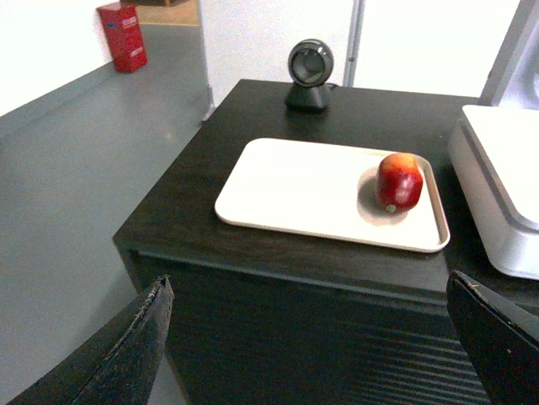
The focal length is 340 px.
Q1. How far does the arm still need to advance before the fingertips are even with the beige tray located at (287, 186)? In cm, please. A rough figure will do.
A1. roughly 39 cm

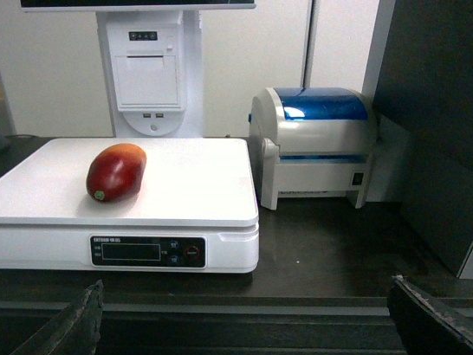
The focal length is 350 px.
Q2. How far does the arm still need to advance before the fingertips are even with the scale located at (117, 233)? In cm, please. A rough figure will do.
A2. roughly 25 cm

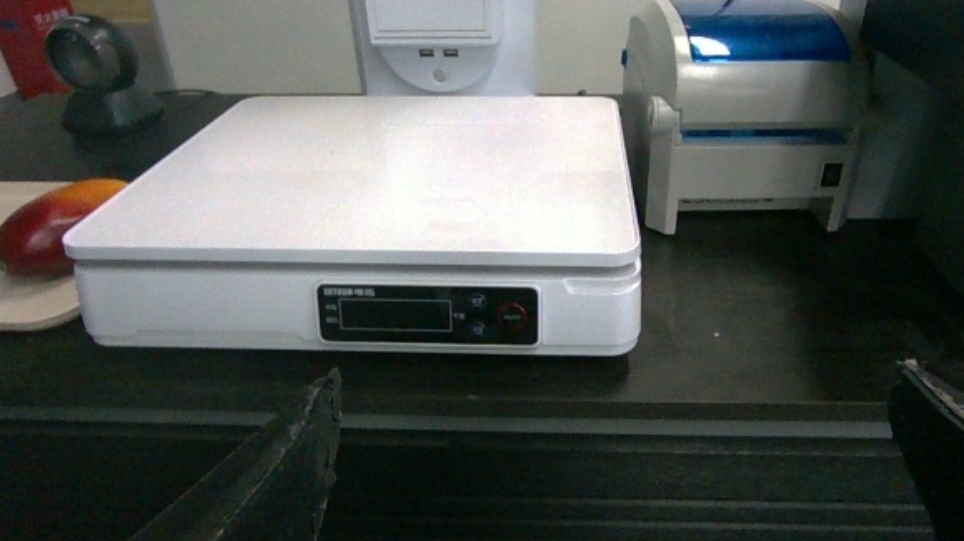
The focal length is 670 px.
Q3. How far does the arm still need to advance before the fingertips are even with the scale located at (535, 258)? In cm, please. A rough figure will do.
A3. roughly 25 cm

